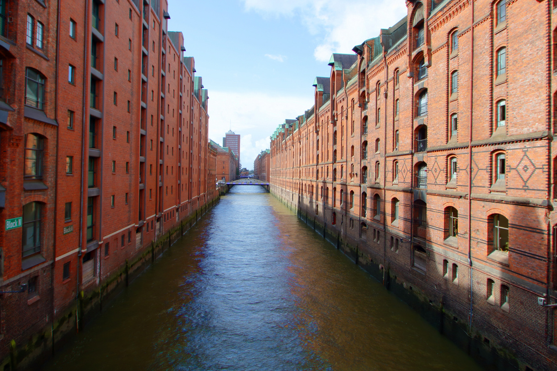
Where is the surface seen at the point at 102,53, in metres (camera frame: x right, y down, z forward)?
(-8.99, -6.80, 16.58)

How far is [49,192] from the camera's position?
12.1 m

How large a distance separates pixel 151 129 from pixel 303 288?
1632cm

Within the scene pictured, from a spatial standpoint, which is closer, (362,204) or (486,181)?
(486,181)

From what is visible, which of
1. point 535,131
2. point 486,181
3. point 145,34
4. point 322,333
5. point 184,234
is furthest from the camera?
point 184,234

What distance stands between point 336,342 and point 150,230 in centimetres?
1693

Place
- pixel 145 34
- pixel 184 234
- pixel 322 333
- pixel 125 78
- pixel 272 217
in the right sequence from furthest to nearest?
pixel 272 217, pixel 184 234, pixel 145 34, pixel 125 78, pixel 322 333

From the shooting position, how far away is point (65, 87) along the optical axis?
13060 mm

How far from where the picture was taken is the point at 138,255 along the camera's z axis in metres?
22.2

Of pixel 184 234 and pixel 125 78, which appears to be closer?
pixel 125 78

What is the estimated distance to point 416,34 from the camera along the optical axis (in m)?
17.8

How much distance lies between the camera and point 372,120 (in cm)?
2373

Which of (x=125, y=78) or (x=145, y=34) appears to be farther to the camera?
(x=145, y=34)

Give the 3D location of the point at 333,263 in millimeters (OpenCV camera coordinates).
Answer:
(4243, 5977, 25835)

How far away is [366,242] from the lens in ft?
79.7

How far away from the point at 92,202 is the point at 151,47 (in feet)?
46.4

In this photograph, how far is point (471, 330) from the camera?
42.1 ft

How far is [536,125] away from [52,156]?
16.6 meters

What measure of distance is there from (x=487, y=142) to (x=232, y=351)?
12538 mm

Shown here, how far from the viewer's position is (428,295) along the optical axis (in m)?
16.0

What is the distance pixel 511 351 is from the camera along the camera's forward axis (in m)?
11.0

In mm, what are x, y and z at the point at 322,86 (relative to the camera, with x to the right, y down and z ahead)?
(5794, -13119, 43197)

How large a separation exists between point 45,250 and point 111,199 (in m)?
6.36
